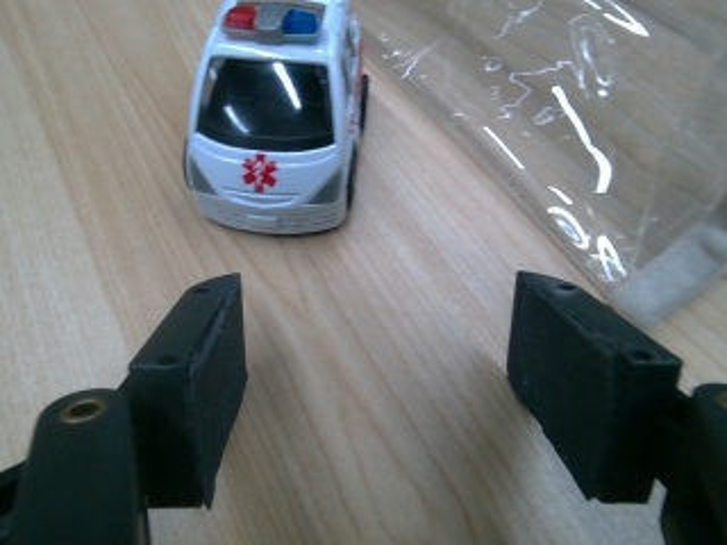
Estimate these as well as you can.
depth of the spot at pixel (439, 141)
0.149 meters
Which is nearest the camera out of the spot at pixel (332, 412) and the spot at pixel (110, 110)?
The spot at pixel (332, 412)
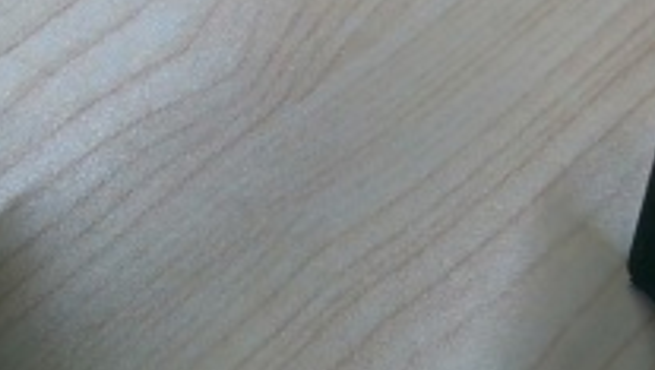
depth of the spot at pixel (115, 71)
0.104 meters
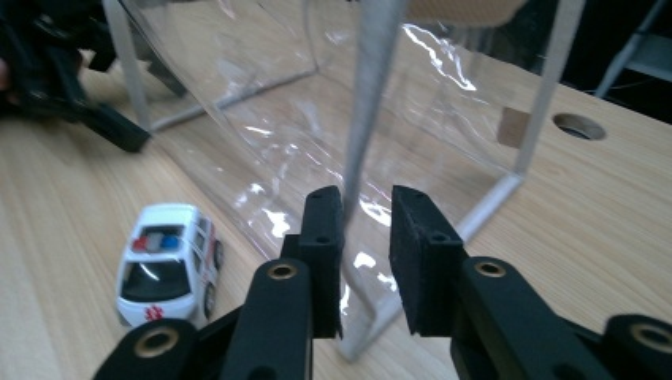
depth of the spot at pixel (259, 155)
0.277 meters
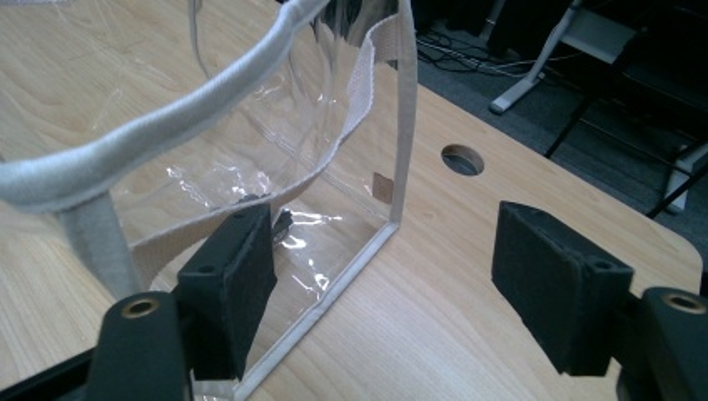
depth of the spot at pixel (192, 151)
0.343 meters
